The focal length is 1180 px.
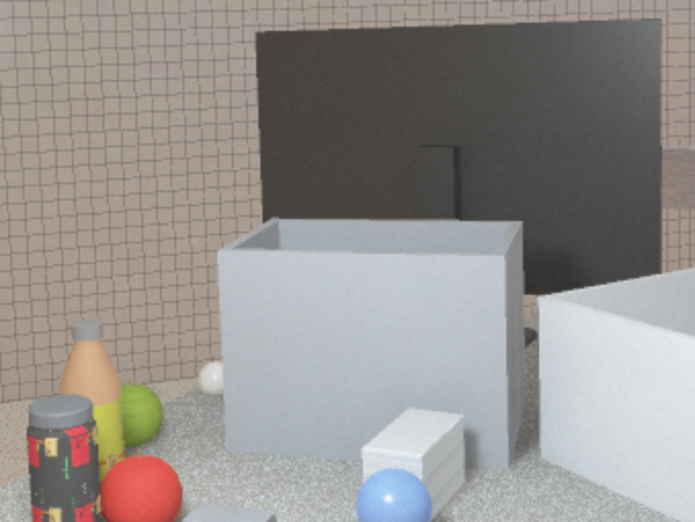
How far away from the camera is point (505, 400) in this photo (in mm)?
1205

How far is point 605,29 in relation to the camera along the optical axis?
1493mm

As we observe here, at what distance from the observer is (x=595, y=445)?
117.9 centimetres

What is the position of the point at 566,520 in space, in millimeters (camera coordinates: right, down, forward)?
(197, 233, 1103)

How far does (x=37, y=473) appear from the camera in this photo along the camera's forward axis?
101.4cm

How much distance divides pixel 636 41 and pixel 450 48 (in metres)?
0.250

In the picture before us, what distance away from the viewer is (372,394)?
123.6 cm

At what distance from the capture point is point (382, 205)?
168.7cm

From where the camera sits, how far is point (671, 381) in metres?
1.080

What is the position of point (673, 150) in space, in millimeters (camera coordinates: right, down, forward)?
(771, -265, 2823)

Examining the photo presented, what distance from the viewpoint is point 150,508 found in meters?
1.052

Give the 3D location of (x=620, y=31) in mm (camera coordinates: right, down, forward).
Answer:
(344, -290, 1486)

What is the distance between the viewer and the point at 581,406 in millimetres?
1189
